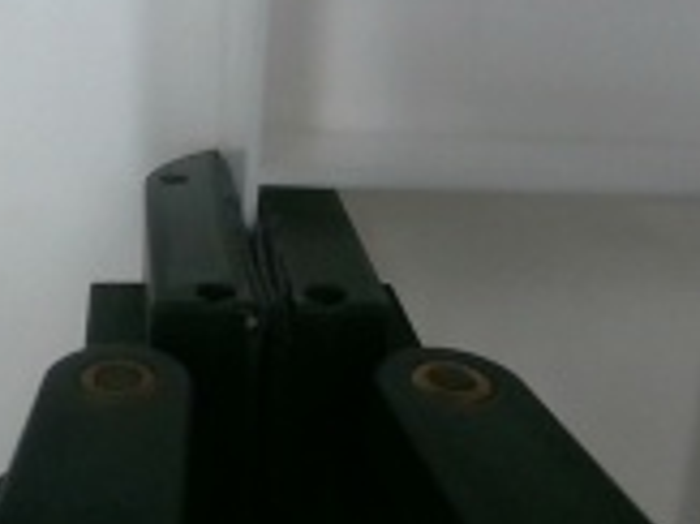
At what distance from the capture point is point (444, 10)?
178 millimetres

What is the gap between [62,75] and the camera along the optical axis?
16.8cm

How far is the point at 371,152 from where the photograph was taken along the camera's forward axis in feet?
0.552

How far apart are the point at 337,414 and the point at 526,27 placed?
11.6 centimetres

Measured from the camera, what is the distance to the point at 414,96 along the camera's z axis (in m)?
0.180

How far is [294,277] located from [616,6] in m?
0.119

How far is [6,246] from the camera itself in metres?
0.174

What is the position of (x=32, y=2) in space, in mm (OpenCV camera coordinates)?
(-58, -48, 163)

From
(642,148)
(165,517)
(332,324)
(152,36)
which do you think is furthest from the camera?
(642,148)

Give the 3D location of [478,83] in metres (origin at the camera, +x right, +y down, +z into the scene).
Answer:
(0.023, -0.034, 0.182)

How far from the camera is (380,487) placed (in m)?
0.084

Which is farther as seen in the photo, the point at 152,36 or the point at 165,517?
the point at 152,36

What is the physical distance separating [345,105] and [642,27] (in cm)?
5.7

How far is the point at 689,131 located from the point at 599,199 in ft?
0.071

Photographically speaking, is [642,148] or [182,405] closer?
[182,405]

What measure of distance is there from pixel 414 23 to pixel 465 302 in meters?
0.054

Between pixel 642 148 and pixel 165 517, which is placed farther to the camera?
pixel 642 148

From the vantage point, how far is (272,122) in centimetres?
17.5

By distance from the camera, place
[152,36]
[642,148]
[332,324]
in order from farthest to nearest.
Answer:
[642,148] → [152,36] → [332,324]

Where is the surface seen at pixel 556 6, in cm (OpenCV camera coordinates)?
(3.7, -4.8, 18.2)

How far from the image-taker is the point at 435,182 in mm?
150

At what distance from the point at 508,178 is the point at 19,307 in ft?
0.309

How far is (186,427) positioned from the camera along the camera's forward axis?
0.070m
